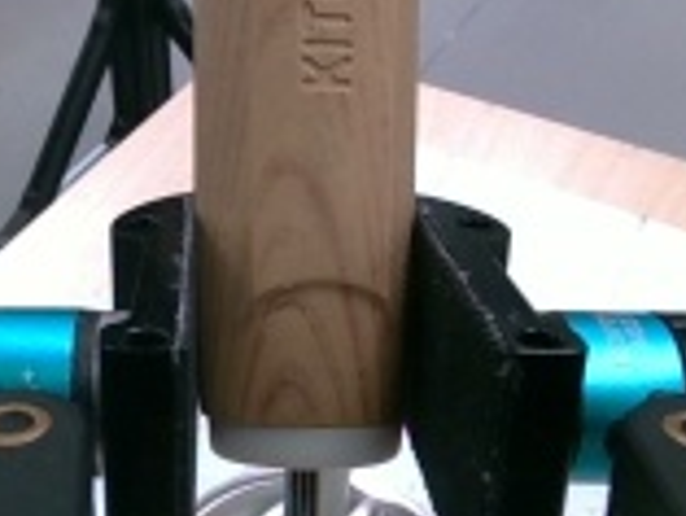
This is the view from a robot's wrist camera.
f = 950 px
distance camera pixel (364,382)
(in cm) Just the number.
9.2
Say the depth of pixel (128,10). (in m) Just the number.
1.398
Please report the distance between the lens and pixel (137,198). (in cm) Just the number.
61.2
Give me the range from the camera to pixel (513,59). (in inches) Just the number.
78.0
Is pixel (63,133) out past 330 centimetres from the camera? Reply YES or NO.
NO
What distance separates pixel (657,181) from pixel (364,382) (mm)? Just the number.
627
